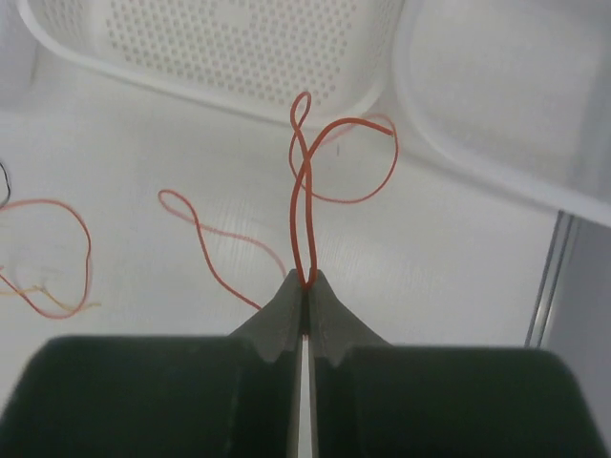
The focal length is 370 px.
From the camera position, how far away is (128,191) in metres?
0.435

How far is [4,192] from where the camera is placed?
0.427m

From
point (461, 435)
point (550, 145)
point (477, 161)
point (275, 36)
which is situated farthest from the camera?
point (550, 145)

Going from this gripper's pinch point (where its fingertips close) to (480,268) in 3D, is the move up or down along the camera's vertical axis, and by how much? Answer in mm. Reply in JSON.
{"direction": "down", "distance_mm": 30}

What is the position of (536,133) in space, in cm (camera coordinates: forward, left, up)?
(46.6, -29.0, 12.5)

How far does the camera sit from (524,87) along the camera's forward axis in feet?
1.518

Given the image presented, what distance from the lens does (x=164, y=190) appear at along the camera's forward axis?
1.435 ft

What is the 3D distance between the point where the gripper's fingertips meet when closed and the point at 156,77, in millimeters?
288

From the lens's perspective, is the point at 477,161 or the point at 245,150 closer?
the point at 477,161

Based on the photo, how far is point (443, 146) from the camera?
0.995ft

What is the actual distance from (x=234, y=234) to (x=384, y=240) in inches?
7.20

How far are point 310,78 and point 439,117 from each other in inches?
6.46

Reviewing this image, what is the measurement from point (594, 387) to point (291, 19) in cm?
56.5

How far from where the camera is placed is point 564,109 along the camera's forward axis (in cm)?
47.0

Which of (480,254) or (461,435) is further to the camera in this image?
(480,254)

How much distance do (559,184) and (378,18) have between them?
0.308 metres

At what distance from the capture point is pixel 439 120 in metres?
0.453

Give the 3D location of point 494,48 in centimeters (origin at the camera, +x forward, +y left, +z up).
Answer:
(45.7, -23.2, 22.8)

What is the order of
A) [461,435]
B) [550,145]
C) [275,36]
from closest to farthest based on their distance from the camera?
[461,435] < [275,36] < [550,145]

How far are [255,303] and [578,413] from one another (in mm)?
437

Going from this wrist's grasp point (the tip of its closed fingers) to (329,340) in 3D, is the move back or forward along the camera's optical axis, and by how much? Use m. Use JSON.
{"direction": "back", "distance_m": 0.074}

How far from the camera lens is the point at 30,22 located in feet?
1.086

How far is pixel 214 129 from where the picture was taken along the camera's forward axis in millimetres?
437

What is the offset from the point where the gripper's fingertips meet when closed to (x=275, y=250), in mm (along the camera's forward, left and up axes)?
(300, 37, -5)

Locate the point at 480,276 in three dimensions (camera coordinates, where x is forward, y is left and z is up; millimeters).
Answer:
(472, -222, -57)

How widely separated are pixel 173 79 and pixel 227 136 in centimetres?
9.8
